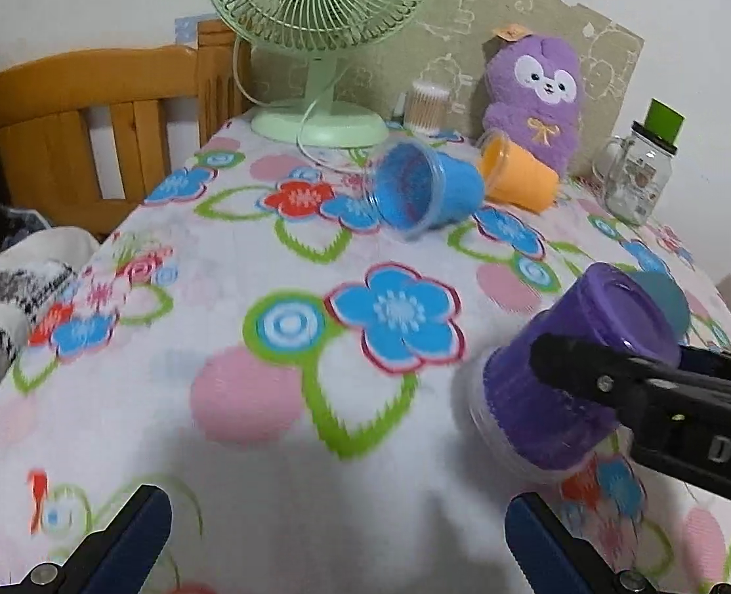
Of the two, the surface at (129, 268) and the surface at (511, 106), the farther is the surface at (511, 106).
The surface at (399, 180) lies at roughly 32.2 cm from the camera.
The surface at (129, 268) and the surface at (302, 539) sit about 20.4 cm from each other.
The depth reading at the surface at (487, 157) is 39.8 cm.
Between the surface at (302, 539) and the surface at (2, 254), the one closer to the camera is the surface at (302, 539).
